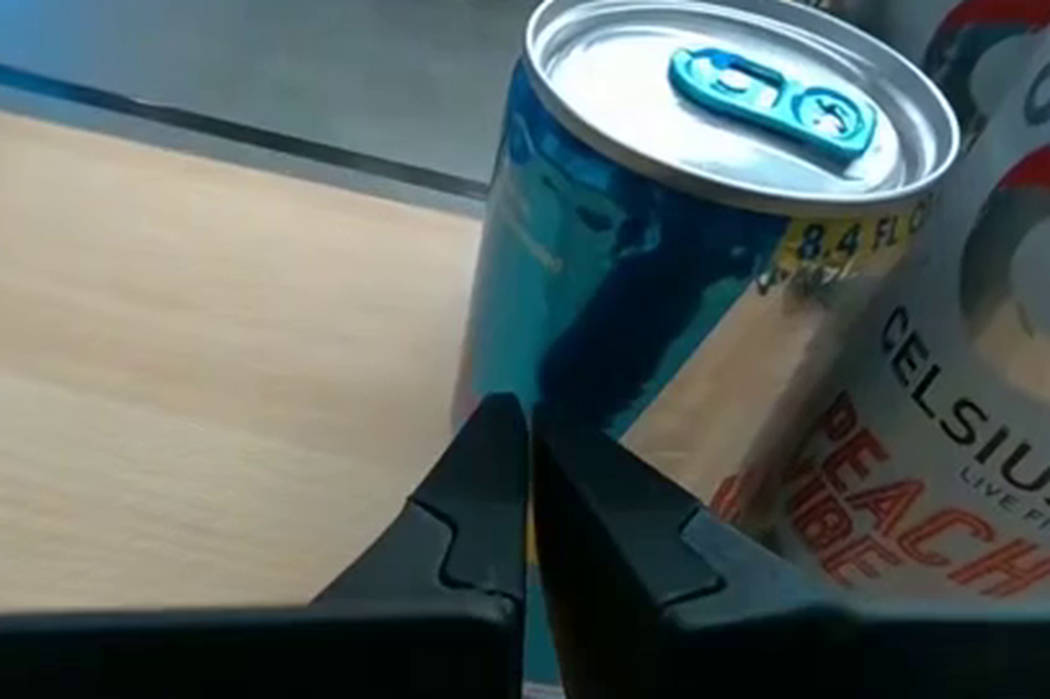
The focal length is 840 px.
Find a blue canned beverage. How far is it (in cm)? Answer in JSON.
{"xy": [728, 153], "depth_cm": 9.4}
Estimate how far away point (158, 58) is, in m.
2.212
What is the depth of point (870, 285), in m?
0.100
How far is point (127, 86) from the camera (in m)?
2.102
